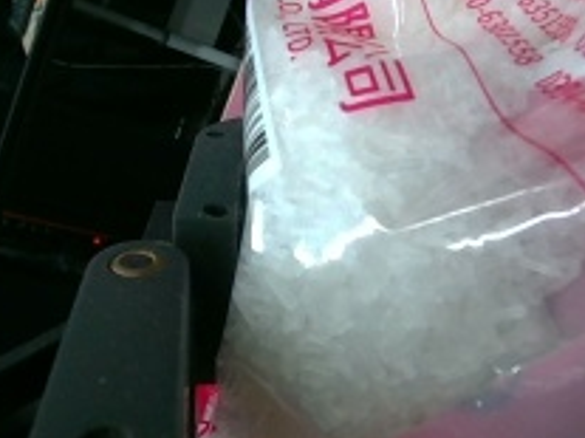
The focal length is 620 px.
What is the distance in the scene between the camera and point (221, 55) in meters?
1.635

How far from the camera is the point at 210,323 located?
0.087 m

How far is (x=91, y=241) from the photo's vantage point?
5.827ft

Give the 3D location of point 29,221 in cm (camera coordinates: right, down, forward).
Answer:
(-73.1, 0.6, 169.7)

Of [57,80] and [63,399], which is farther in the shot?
[57,80]

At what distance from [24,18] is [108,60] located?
0.987 ft

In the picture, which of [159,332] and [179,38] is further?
[179,38]

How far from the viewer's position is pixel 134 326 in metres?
0.066

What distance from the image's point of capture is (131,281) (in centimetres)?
7.4

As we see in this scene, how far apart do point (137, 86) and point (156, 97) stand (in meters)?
0.065

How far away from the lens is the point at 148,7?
169.3cm

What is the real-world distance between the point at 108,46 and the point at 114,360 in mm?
1760

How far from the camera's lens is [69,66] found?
1664 millimetres

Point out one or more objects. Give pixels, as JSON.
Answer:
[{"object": "bag", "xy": [535, 187]}]

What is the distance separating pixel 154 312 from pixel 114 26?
162.6 centimetres

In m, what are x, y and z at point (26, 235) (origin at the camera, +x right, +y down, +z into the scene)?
(-0.740, 0.045, 1.704)

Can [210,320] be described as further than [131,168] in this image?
No

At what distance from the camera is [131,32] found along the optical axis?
155.8 cm
